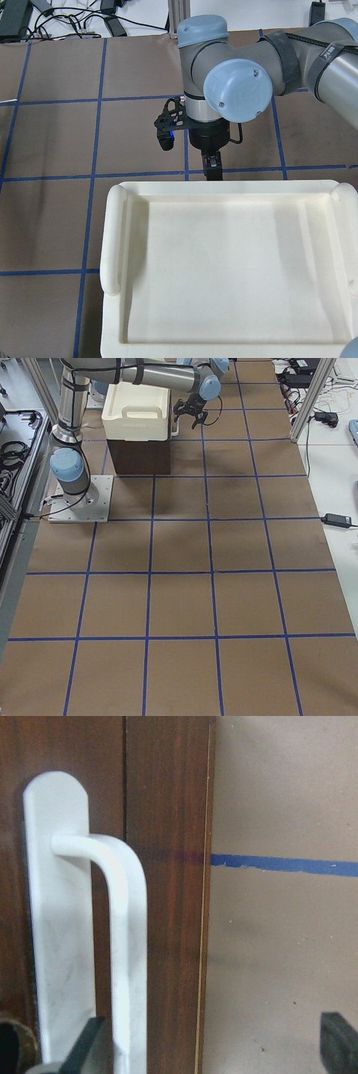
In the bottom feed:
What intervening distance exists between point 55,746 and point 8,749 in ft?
0.07

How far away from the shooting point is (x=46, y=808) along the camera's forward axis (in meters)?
0.12

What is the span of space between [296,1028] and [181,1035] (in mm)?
88

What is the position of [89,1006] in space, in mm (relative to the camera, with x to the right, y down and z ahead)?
(-38, 47, 148)

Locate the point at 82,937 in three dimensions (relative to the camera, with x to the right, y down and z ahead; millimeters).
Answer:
(-38, 17, 140)

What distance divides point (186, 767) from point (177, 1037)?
0.614 feet

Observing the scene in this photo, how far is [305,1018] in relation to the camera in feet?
0.85

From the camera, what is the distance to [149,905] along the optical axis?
19.7cm

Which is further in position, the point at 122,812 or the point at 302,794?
the point at 302,794

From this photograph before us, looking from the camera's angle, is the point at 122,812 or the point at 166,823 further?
the point at 166,823

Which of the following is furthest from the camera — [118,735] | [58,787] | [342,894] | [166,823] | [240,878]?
[240,878]

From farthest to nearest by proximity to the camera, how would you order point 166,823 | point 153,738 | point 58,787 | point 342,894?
1. point 342,894
2. point 166,823
3. point 153,738
4. point 58,787

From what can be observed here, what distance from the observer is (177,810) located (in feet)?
0.69

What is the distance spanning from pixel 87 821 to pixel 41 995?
0.07 m

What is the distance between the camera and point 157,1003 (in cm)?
22.0

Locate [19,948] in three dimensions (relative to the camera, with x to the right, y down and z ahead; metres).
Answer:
(-0.055, 0.018, 0.120)

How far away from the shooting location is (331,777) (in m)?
0.22

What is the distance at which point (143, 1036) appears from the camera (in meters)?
0.13

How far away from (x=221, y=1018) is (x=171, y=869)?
14.9cm

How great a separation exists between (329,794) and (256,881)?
7.7cm

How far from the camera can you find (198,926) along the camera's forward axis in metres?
0.26

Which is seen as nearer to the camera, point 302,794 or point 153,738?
point 153,738

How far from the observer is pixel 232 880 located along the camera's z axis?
26.7 centimetres
